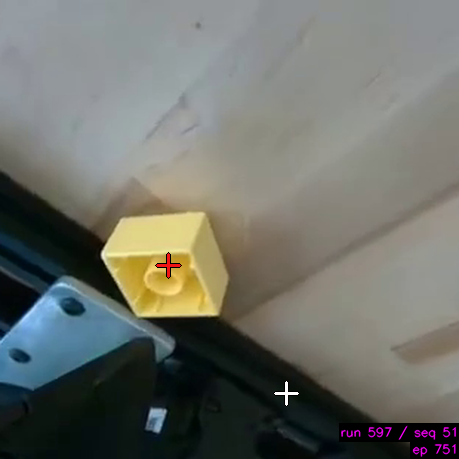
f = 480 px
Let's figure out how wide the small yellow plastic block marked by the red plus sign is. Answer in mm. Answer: 39mm.
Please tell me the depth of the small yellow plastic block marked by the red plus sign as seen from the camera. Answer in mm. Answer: 158mm.
